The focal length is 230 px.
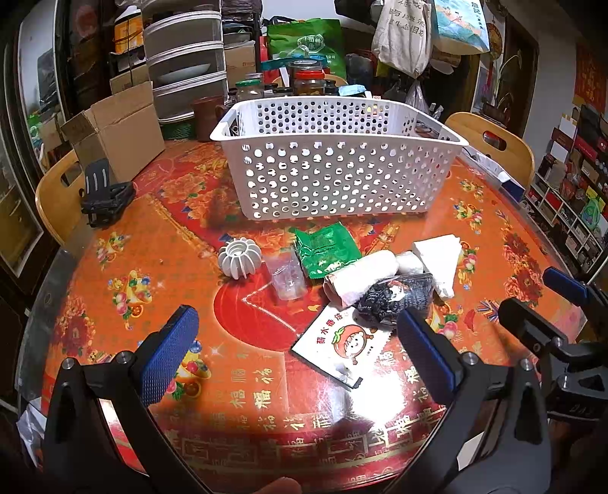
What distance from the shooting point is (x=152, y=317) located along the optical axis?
7.97 inches

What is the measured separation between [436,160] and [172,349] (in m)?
0.296

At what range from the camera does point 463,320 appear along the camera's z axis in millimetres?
192

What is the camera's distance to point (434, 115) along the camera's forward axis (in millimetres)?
802

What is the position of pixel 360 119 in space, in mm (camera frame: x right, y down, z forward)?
(115, -220, 379)

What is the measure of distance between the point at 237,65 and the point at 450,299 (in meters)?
1.098

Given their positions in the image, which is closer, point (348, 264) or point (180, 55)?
point (348, 264)

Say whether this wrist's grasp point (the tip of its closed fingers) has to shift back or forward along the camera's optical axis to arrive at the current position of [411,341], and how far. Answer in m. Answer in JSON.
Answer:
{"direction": "back", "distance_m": 0.042}

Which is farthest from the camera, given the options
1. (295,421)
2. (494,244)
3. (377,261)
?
(494,244)

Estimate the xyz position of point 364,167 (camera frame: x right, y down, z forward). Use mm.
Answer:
(69, -75, 230)

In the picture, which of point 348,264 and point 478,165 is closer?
point 348,264

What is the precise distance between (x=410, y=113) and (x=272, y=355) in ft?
1.348

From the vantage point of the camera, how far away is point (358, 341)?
0.180m

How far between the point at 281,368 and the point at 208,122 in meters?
0.548

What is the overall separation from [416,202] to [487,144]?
2.193 feet

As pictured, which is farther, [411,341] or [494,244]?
[494,244]

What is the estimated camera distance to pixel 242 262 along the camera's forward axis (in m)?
0.220

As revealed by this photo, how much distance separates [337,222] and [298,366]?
188 mm

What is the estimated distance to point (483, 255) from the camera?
0.251m

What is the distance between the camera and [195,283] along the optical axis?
9.30 inches

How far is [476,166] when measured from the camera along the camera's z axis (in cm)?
45.5

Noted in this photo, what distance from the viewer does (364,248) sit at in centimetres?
26.8

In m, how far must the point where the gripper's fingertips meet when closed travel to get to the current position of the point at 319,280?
0.111

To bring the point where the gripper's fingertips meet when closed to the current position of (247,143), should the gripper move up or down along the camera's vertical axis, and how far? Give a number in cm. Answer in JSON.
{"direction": "up", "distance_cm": 12.6}

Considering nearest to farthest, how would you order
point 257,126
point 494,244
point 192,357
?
1. point 192,357
2. point 494,244
3. point 257,126

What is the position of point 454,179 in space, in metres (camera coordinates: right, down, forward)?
(0.324, -0.125, 0.395)

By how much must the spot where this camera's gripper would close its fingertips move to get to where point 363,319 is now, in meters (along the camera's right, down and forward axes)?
(0.057, 0.033, 0.056)
